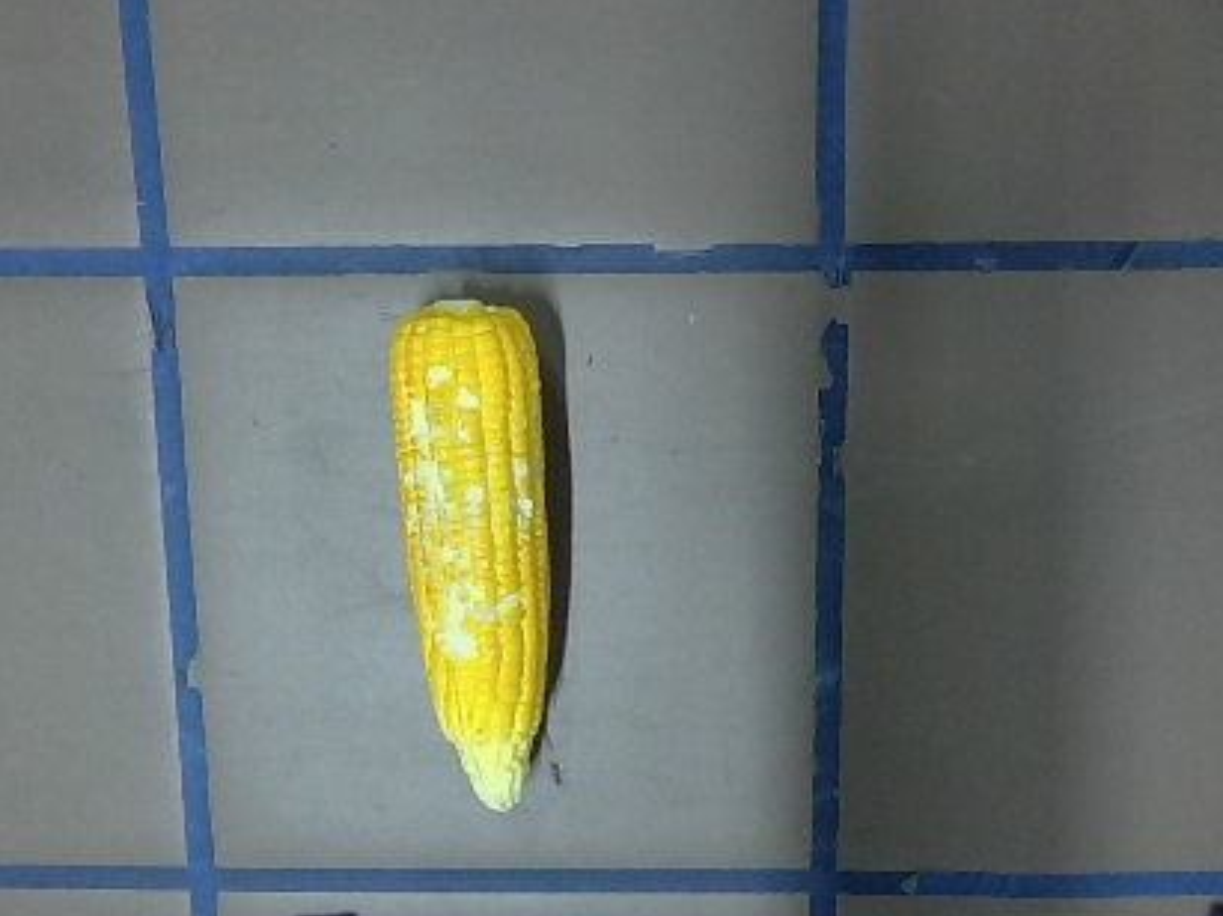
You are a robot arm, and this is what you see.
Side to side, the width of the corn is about 47 mm.
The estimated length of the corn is 190 mm.
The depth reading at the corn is 451 mm.
